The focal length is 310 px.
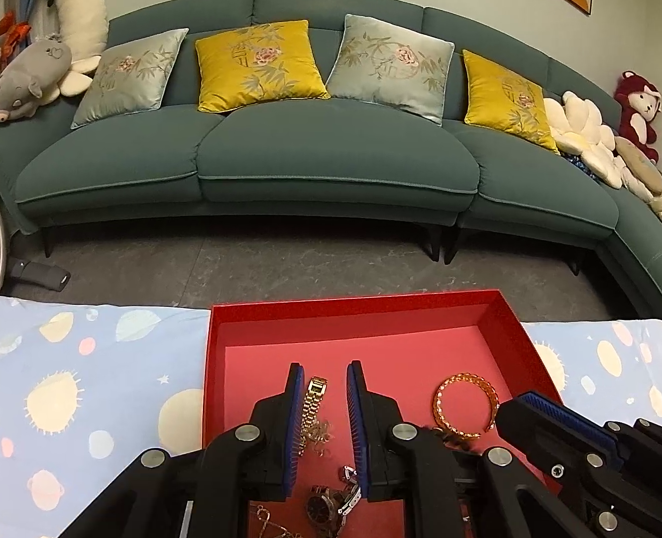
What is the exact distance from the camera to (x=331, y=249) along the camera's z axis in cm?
97.2

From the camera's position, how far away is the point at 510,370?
8.85 inches

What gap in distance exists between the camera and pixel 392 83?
89.8 cm

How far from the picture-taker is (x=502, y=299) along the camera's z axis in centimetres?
24.0

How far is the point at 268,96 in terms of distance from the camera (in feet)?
2.809

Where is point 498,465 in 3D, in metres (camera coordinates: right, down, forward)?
(0.043, 0.048, 0.058)

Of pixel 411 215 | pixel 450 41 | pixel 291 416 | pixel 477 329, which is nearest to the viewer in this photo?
pixel 291 416

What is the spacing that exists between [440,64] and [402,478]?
47.97 inches

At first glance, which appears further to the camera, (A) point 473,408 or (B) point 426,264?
(B) point 426,264

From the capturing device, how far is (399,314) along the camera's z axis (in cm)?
24.2

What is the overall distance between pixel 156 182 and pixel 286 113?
0.384 m

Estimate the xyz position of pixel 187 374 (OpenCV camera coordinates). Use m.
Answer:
(-0.110, 0.079, 0.210)

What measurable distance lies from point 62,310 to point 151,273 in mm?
656

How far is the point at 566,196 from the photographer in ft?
2.438

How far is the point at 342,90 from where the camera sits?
0.944 m

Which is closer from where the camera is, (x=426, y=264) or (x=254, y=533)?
(x=254, y=533)

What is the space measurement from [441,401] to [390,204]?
0.600 metres

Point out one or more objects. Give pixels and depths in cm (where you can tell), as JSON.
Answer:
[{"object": "gold bangle", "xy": [466, 405]}, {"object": "blue planet-print cloth", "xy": [48, 411]}, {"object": "teal sofa", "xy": [325, 159], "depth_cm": 67.4}, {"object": "gold flower chain", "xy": [277, 536]}, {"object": "red tray", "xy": [274, 305], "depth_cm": 21.2}, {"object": "dark watch", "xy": [325, 511], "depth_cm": 13.9}]
